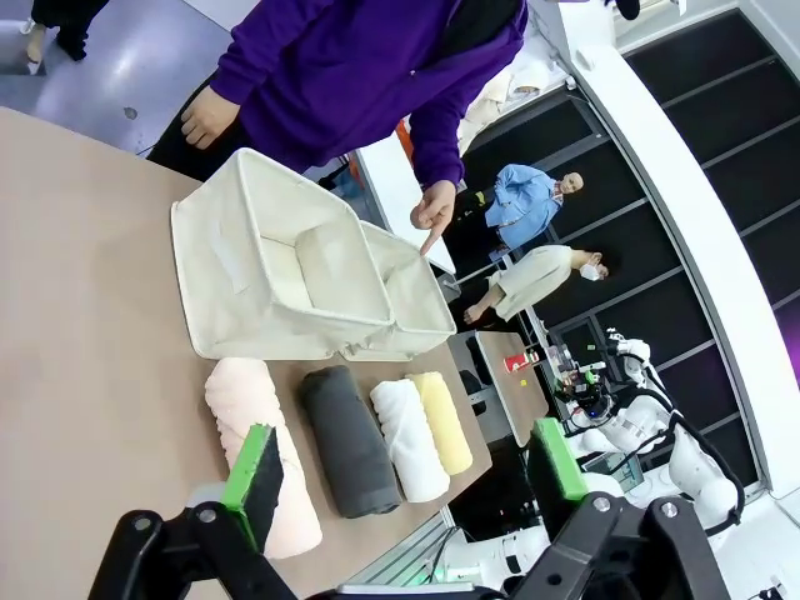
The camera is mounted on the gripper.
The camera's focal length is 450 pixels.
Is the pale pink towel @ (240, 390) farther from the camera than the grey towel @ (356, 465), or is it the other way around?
The farther one is the grey towel.
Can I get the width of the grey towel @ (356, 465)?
3.4 inches or so.
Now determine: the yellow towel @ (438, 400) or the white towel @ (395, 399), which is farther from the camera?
the yellow towel
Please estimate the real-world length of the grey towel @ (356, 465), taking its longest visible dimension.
close to 7.9 inches
